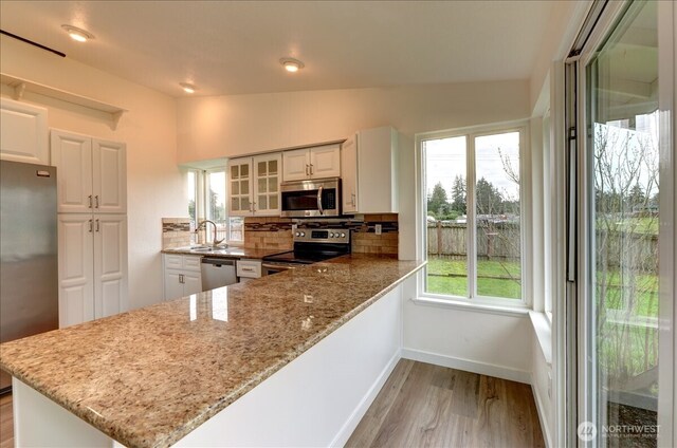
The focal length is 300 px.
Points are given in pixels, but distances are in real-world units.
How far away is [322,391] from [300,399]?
0.21 meters

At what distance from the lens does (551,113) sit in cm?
153

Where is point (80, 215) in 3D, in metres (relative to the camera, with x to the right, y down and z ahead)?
(-2.47, -0.09, 2.83)

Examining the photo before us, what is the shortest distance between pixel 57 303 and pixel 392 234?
2.94 m

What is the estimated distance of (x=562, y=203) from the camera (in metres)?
1.46

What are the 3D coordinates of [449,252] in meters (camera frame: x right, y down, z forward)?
(1.01, 0.26, 2.71)

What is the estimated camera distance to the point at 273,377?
46.6 inches

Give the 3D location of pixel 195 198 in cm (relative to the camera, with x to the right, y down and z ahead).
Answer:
(-220, -40, 454)

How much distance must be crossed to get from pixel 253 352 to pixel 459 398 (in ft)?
6.58

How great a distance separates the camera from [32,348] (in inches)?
34.4

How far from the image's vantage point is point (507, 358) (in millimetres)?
2416

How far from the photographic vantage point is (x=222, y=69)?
2779mm

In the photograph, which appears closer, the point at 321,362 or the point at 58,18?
the point at 321,362

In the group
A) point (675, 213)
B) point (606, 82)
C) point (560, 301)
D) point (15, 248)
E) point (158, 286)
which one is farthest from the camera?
point (158, 286)

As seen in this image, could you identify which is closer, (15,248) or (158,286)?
(15,248)

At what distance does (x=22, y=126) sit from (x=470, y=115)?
3.65 meters

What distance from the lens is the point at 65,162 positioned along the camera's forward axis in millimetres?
2732

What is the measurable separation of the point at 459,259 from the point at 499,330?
647 millimetres

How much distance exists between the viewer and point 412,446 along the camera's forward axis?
175 cm

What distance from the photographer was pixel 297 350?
84 cm

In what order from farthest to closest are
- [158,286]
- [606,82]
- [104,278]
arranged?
[158,286] → [104,278] → [606,82]

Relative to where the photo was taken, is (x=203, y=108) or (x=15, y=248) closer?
(x=15, y=248)

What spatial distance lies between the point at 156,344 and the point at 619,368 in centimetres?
162
